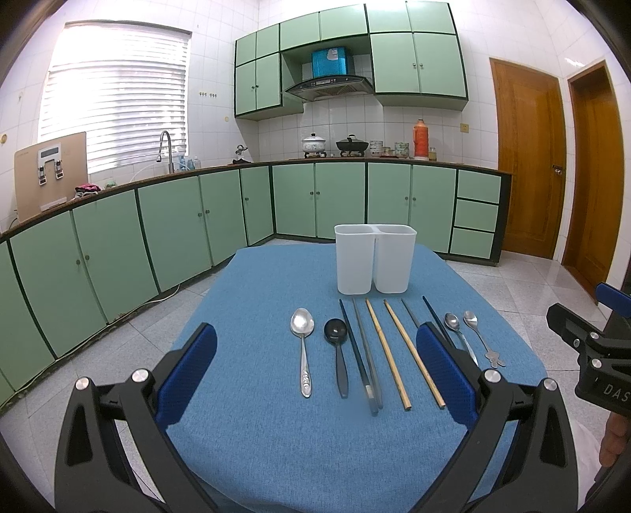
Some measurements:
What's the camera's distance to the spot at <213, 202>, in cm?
165.6
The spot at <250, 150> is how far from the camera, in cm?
265.3
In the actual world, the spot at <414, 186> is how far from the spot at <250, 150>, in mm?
1964
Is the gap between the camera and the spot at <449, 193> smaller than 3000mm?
yes
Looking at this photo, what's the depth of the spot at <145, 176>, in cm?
153.4
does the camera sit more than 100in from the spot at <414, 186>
no
